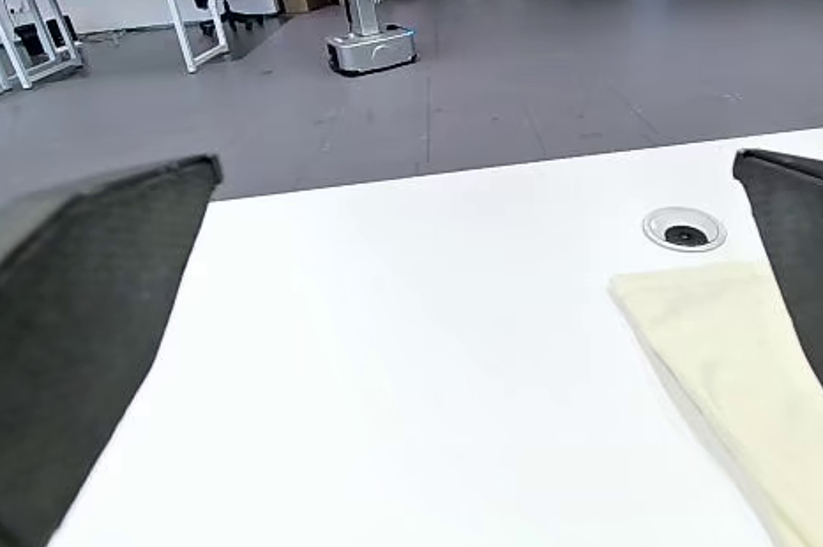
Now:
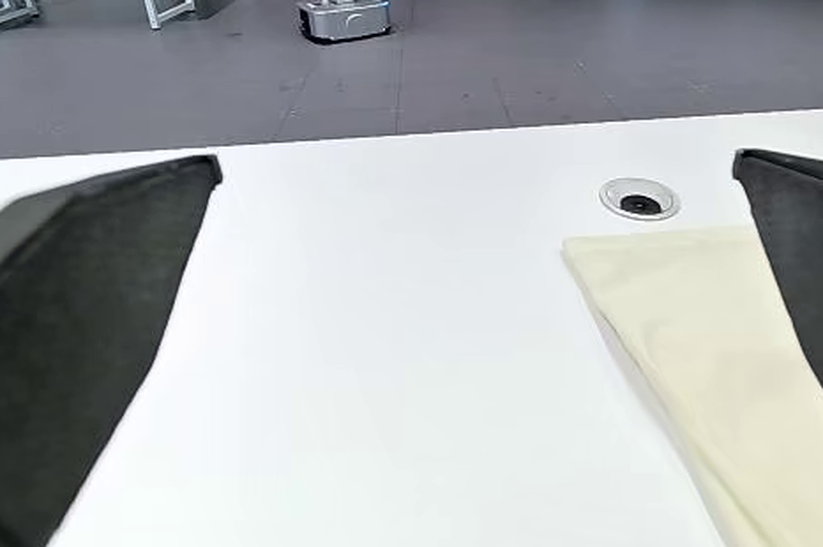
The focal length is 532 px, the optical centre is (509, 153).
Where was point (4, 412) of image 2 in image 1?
on the gripper
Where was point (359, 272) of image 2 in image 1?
[407, 320]
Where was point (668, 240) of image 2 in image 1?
[715, 273]
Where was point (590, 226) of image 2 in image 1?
[636, 261]
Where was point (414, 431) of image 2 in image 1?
[474, 490]
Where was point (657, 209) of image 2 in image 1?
[703, 239]
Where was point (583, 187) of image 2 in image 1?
[625, 220]
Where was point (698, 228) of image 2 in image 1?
[745, 259]
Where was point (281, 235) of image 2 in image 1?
[329, 284]
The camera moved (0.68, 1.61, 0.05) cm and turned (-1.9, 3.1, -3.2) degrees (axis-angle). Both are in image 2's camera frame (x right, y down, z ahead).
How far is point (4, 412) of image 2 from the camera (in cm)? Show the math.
In image 1: it moves with the camera, so can't triangulate
Depth by eye ~ 5.1 cm
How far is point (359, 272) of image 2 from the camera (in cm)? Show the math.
In image 1: (407, 320)
Lens distortion: small
Without the rotation = (407, 320) rotated by (1.9, -3.1, 3.2) degrees = (369, 296)
Parallax in y = 296 - 272 = 24 px
Pixels from centre = 296 - 153 = 143 px
Depth = (focal length * move down - pixels from centre * move ahead) / parallax = (532 * 1.61 - 143 * 0.05) / 24 = (856.52 - 7.15) / 24 = 849.37 / 24 = 35.4 cm
